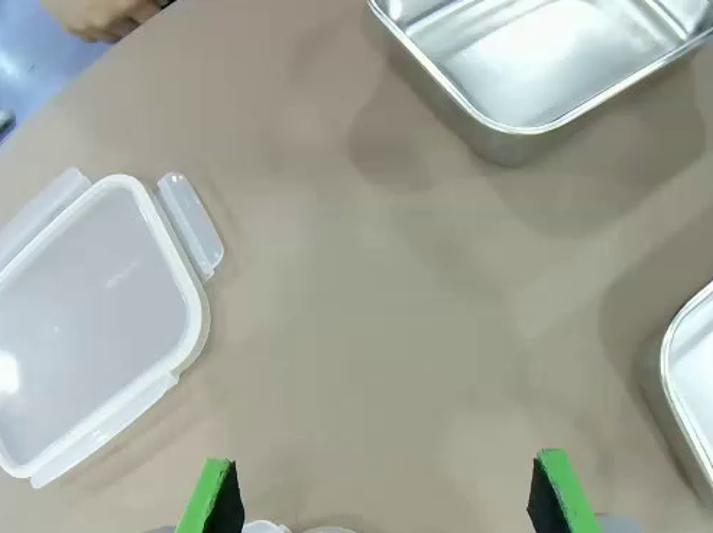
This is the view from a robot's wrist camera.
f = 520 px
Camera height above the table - 253 mm.
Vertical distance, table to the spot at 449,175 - 0 mm.
